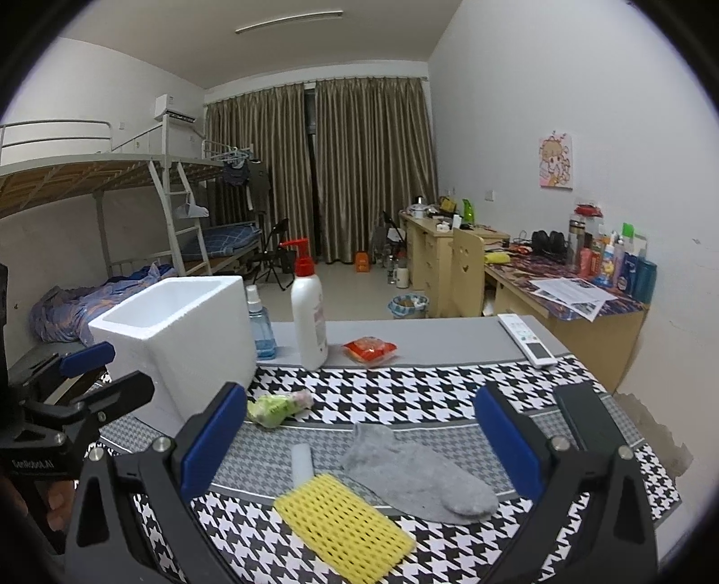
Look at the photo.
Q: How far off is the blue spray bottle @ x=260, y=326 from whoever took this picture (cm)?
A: 43.4 cm.
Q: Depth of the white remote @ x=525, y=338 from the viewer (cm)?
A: 43.4 cm.
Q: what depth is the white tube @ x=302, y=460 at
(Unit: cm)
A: 25.5 cm.
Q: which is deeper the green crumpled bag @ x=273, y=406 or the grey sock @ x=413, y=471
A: The green crumpled bag.
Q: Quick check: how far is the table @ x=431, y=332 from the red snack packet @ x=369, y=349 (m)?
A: 0.150 m.
